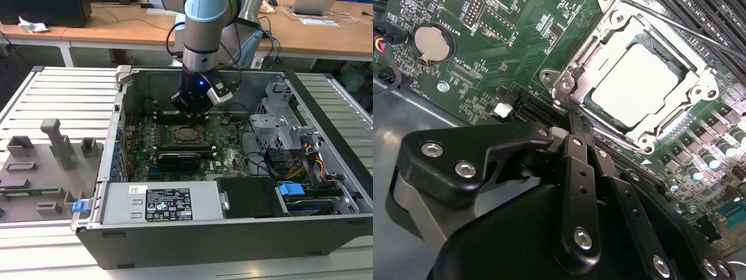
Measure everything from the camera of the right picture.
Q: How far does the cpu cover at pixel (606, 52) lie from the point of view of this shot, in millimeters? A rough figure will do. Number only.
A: 133
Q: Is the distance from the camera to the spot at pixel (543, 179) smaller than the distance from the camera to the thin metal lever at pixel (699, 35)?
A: Yes
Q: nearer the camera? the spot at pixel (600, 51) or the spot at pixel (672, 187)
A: spot at pixel (600, 51)
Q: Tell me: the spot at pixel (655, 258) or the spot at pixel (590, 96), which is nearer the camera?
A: spot at pixel (655, 258)
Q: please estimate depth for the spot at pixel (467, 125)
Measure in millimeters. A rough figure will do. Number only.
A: 168
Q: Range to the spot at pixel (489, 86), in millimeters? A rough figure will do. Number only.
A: 152
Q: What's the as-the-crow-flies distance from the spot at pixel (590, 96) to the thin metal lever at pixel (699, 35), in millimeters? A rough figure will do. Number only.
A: 71
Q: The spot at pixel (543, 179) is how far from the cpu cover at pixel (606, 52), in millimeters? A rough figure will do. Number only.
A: 80
